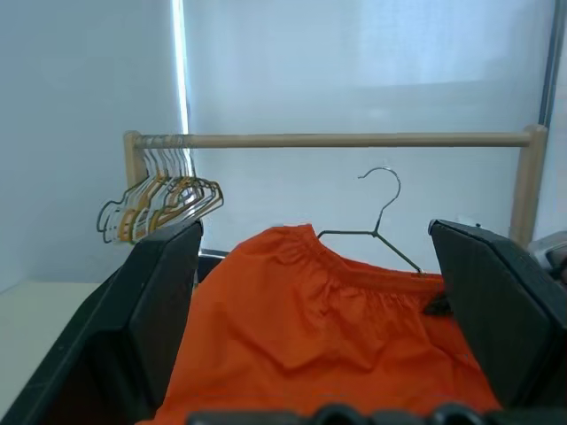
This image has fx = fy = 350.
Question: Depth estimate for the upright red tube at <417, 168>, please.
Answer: The camera can't see the upright red tube from here.

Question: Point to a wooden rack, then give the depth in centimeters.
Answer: <337, 140>, 76.4 cm

